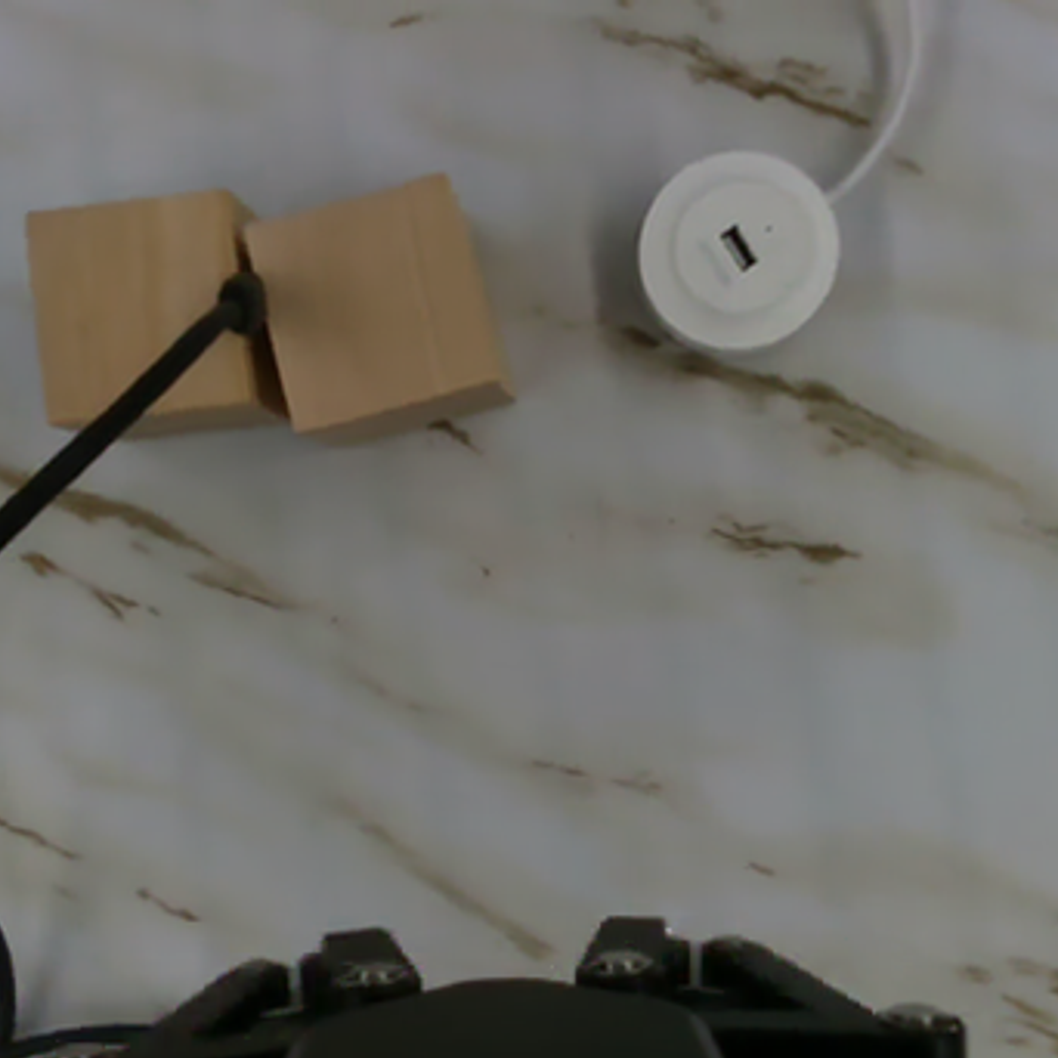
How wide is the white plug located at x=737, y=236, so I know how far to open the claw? 5.8 cm
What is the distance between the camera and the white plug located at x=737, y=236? 42.0 cm
